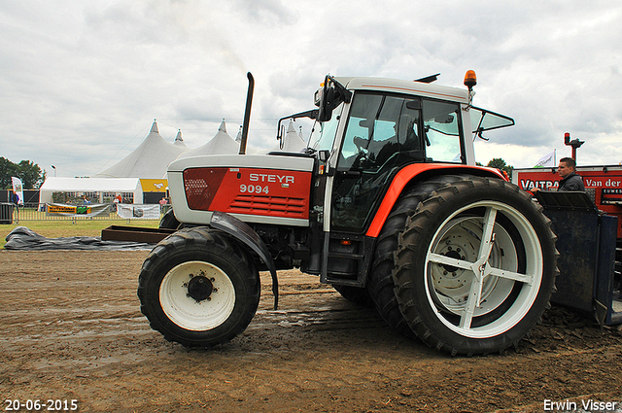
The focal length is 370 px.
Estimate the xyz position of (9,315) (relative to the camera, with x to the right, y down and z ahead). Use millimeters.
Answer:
(-3108, 1121, 3809)

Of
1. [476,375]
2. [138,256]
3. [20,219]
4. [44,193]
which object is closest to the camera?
[476,375]

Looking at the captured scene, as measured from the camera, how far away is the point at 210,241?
9.46 ft

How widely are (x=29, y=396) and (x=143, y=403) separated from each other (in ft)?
2.35

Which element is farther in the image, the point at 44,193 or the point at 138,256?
the point at 44,193

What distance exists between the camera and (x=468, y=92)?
3.38m

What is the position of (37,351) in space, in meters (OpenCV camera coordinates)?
(-2.17, 1.15, 2.93)

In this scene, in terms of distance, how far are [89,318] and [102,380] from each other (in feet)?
5.07

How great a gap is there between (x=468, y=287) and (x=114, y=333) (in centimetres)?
326

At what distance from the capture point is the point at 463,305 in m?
3.32

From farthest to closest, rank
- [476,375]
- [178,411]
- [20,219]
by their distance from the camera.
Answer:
[20,219] > [476,375] > [178,411]

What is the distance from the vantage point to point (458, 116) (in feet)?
11.2

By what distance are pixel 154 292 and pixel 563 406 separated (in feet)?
9.36

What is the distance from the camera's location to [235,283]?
287 centimetres

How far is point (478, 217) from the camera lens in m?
3.16

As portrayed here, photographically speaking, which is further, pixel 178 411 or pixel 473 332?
pixel 473 332

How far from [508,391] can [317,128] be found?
278 centimetres

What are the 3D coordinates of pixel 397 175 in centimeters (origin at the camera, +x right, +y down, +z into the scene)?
(73, -26, 313)

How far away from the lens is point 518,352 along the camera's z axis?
3.03 metres

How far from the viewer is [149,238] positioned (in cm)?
364

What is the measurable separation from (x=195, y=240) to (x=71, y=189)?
87.2ft

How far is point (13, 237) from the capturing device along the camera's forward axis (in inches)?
333

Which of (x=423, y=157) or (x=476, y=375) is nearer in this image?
(x=476, y=375)
